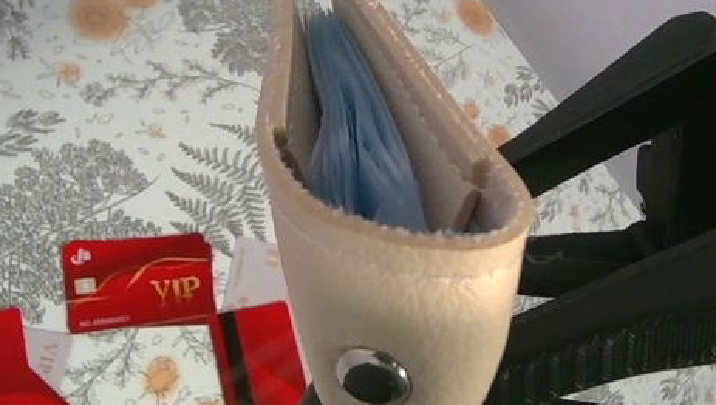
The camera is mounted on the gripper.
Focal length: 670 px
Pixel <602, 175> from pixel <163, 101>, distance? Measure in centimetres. 42.9
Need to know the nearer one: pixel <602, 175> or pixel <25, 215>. pixel <25, 215>
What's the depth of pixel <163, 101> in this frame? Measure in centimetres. 46.7
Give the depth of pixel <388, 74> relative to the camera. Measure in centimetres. 8.0
